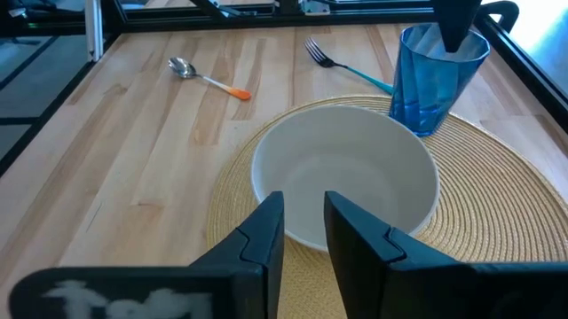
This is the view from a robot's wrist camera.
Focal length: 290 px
alignment offset from the gripper axis to the teal-handled fork: 5.8 cm to the right, 4.1 cm up.
alignment offset from the gripper axis to the spoon at [180, 66]: 18.1 cm to the left, 3.1 cm up.
alignment offset from the gripper axis to the teal handle: 13.3 cm to the right, 1.1 cm up.
forward distance from the fingertips along the tool axis to the teal handle: 36.2 cm.
